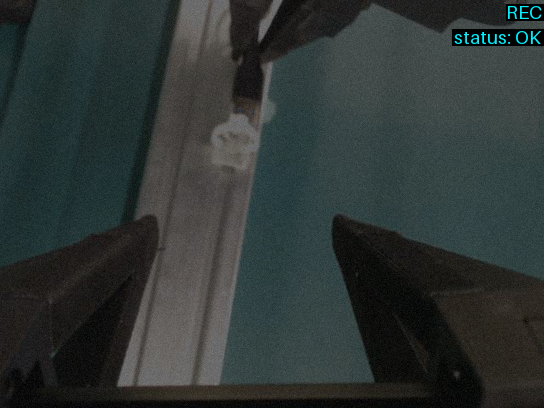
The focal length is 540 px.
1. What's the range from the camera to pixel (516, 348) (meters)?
0.070
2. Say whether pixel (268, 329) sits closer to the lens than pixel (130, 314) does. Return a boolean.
False
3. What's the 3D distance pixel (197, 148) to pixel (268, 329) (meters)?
0.108
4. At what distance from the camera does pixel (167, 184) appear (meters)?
0.289
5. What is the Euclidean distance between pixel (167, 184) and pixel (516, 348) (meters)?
0.235
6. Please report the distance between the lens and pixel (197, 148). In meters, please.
0.296
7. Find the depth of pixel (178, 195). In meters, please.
0.290
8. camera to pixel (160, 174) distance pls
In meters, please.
0.288
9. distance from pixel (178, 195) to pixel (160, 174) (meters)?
0.015
